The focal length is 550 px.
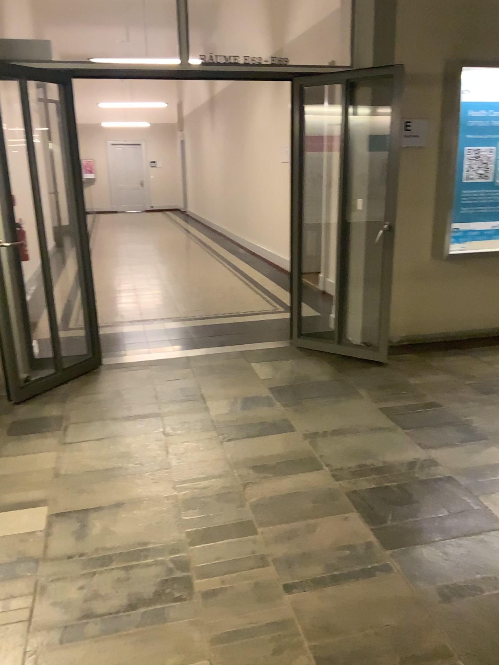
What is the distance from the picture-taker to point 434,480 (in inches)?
106

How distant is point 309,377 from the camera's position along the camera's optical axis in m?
4.00

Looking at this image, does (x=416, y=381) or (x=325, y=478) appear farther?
(x=416, y=381)

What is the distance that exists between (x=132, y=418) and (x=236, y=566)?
1.45 m

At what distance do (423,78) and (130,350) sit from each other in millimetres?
3115

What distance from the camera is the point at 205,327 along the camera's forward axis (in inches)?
195

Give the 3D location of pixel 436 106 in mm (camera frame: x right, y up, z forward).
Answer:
(1464, 1702, 4309)

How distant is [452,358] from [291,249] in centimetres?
154

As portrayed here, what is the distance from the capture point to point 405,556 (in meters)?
2.18

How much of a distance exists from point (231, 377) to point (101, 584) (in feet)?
6.75

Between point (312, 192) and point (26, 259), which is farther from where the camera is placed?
point (312, 192)

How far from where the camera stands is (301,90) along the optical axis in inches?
166

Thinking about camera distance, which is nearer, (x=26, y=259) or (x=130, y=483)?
(x=130, y=483)

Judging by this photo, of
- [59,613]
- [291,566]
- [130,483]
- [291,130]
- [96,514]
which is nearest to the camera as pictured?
[59,613]

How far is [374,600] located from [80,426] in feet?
6.55

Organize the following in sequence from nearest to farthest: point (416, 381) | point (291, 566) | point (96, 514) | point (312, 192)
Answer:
1. point (291, 566)
2. point (96, 514)
3. point (416, 381)
4. point (312, 192)

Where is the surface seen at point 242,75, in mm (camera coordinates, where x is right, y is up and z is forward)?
(-51, 1895, 4199)

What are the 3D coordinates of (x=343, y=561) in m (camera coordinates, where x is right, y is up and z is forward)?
(0.37, -0.92, 2.15)

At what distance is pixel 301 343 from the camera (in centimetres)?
461

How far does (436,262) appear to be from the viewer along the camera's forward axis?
4656 millimetres

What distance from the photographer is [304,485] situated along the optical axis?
8.75 ft

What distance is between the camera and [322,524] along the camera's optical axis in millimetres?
2373

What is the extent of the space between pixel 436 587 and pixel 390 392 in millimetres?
1813
